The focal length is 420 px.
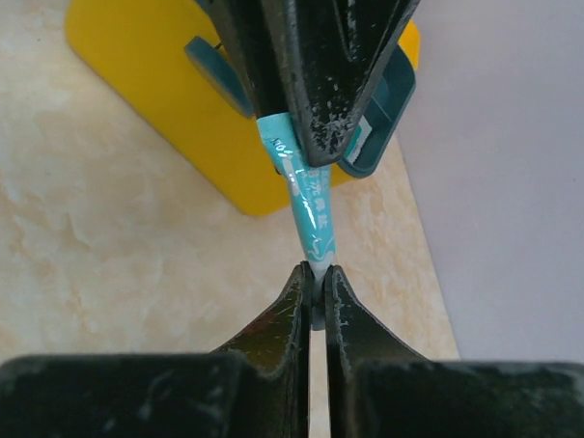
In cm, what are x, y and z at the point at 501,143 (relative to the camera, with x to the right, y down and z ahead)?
(23.3, -8.5, 44.3)

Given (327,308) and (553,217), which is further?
(553,217)

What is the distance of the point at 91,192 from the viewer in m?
0.294

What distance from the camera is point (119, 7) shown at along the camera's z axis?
259 millimetres

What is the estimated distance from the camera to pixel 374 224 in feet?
1.546

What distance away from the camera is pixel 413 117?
527mm

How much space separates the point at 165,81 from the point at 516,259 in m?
0.393

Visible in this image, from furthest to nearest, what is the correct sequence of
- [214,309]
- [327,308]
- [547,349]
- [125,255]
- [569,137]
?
1. [547,349]
2. [569,137]
3. [214,309]
4. [125,255]
5. [327,308]

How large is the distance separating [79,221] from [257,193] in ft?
0.403

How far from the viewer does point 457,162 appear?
1.595ft

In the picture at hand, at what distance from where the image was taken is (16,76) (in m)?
0.285

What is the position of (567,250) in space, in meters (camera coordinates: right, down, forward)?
(0.283, 0.032, 0.402)

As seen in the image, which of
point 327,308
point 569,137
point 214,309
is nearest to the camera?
point 327,308

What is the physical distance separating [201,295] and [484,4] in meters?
0.426

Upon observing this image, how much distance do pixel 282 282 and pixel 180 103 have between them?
170 millimetres

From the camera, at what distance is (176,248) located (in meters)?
0.320

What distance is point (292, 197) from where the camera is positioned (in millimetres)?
135

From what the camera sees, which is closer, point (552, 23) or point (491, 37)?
point (552, 23)

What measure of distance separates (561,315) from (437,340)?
13.9cm

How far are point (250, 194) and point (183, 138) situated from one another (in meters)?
0.065

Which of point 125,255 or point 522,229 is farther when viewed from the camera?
point 522,229

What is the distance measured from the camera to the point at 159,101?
303mm

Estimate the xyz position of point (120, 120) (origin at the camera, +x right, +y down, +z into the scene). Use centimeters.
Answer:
(-12.6, -7.3, 32.0)
